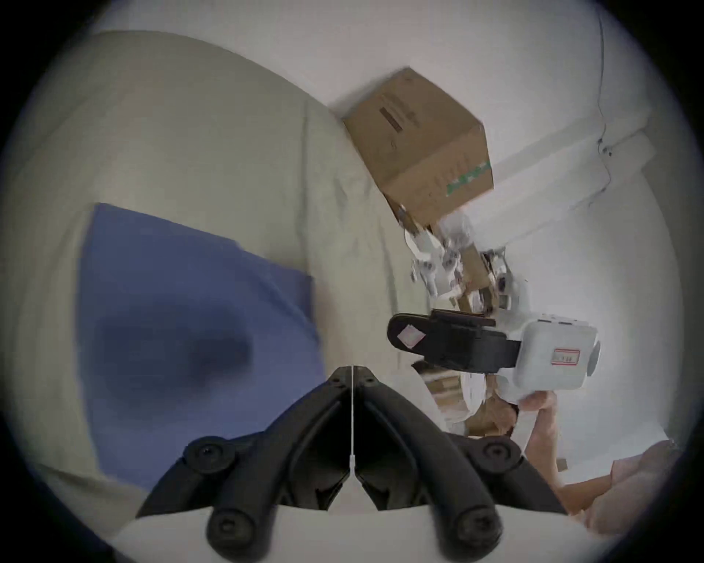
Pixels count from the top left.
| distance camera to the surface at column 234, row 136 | 26.3 cm |
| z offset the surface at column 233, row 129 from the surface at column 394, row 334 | 6.3 cm |
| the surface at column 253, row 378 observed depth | 16.1 cm |
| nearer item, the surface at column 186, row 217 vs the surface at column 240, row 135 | The surface at column 186, row 217 |
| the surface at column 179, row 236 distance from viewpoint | 15.0 cm |
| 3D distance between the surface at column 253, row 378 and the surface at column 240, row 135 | 38.4 cm |
